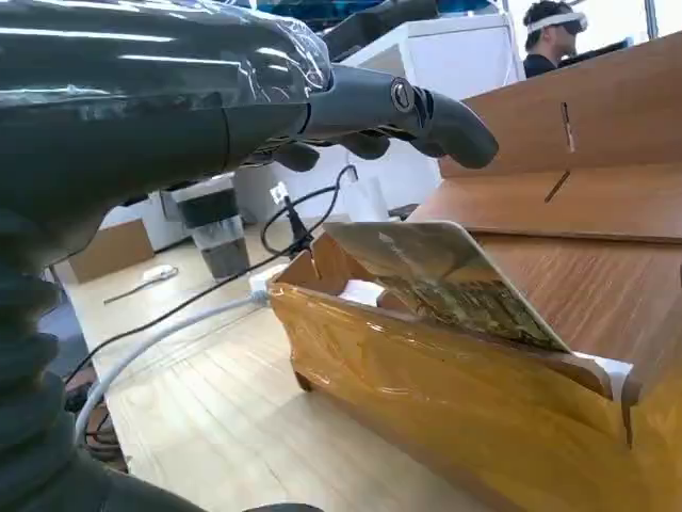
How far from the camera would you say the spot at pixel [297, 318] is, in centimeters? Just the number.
23.3
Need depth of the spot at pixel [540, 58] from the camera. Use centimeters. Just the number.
170.4
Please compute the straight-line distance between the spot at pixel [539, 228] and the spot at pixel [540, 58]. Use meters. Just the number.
1.795
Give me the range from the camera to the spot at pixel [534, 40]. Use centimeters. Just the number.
174.1
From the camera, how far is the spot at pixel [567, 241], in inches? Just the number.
8.2
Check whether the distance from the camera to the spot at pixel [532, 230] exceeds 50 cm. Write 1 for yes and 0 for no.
0
